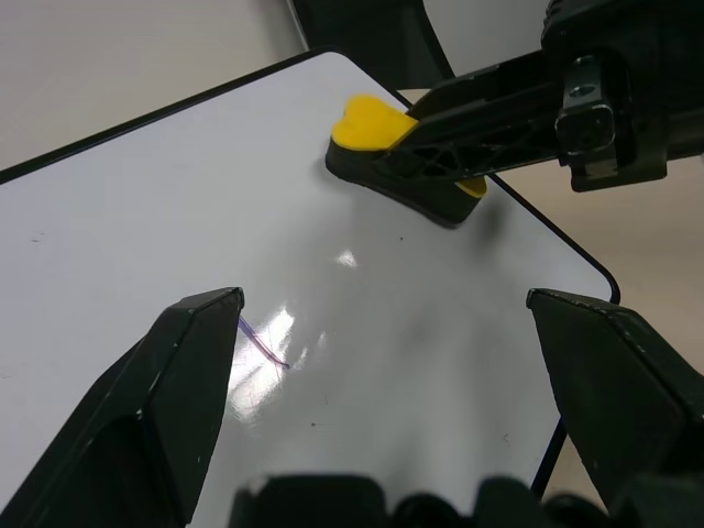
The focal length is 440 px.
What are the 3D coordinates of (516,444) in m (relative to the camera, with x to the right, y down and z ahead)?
(0.057, 0.061, 0.148)

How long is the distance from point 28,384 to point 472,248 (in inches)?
6.43

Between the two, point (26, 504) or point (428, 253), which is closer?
point (26, 504)

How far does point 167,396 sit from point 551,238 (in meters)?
0.192

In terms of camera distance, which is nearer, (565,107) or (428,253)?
(565,107)

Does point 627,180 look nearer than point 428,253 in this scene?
Yes

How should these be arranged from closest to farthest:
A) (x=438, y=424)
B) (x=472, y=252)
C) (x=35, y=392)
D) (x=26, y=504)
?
(x=26, y=504)
(x=35, y=392)
(x=438, y=424)
(x=472, y=252)

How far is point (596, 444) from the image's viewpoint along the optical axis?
78 mm

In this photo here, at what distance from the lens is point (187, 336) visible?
72mm

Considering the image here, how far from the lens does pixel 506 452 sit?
5.75 inches

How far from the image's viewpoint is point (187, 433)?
0.071 meters

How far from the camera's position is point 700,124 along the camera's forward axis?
0.118 metres

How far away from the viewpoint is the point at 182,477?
0.222ft

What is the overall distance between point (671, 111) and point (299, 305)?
4.89 inches

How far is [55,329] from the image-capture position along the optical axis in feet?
0.391

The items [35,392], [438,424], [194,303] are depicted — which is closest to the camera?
[194,303]

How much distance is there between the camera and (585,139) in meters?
0.114

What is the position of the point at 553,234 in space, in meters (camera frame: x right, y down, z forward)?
(0.098, -0.016, 0.209)

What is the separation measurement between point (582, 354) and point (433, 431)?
7.2cm

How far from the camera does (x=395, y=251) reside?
179 millimetres

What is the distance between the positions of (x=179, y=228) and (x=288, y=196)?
0.045m

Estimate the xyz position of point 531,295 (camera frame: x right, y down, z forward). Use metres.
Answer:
(0.045, 0.007, 0.107)
